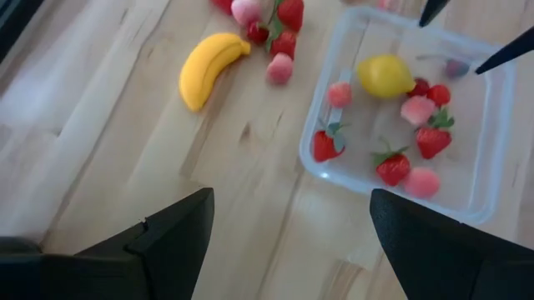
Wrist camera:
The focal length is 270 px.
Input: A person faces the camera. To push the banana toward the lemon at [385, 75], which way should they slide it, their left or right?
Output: left
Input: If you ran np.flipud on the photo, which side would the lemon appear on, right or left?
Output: right
